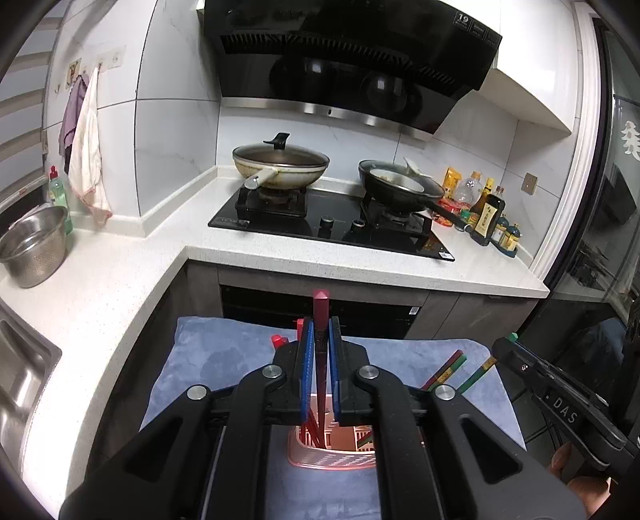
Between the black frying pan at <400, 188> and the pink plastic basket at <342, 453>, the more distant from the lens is the black frying pan.
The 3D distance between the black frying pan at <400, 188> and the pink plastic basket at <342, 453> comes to twenty-eight inches.
